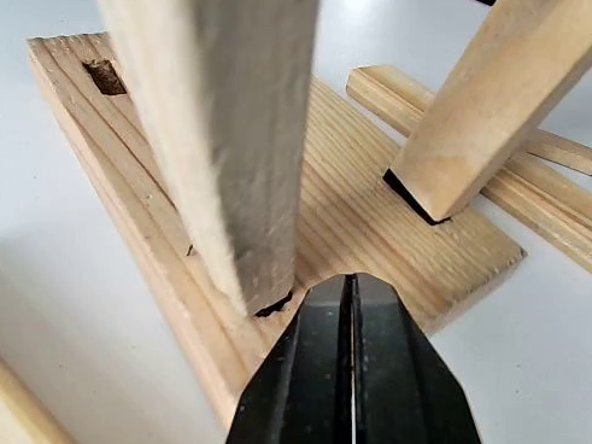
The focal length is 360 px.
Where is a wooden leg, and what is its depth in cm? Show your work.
Pixel: (550, 25)
Opposite edges: (489, 16), (570, 89)
Size in the image = sqrt((570 - 489)^2 + (89 - 16)^2) = 109 px
Physical size ≈ 3.8 cm
Distance from the camera = focal length * physical size / size in the image = 360 * 3.8 / 109 = 12.6 cm
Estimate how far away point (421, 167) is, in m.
0.166
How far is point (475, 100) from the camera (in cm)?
14.1
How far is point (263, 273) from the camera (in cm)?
10.7
